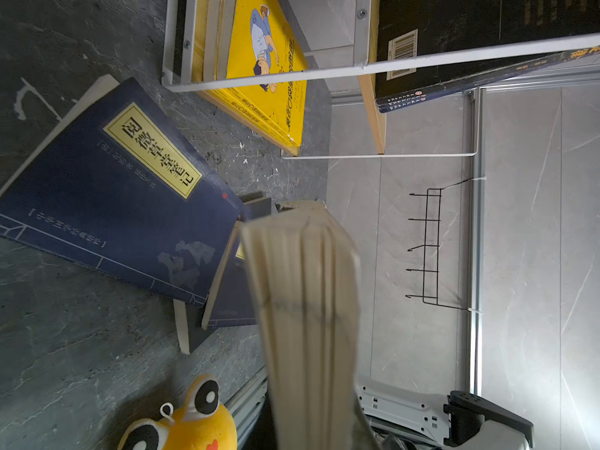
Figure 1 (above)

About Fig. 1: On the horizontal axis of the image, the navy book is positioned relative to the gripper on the left.
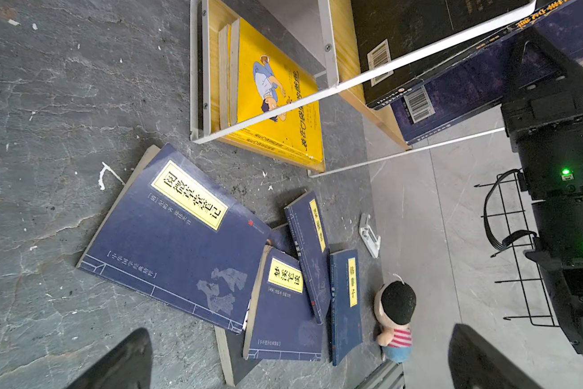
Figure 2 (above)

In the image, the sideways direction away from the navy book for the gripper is right.
